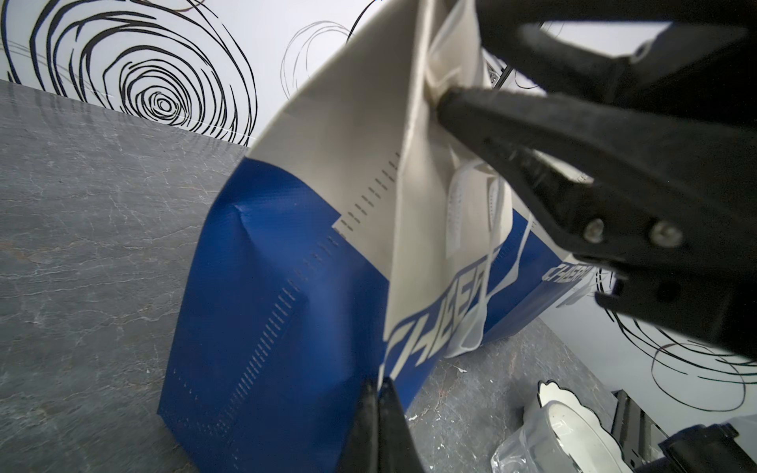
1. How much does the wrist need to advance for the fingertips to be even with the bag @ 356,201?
26 mm.
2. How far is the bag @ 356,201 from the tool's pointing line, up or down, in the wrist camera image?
57 mm up.
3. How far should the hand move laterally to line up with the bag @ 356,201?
7 mm to the left.
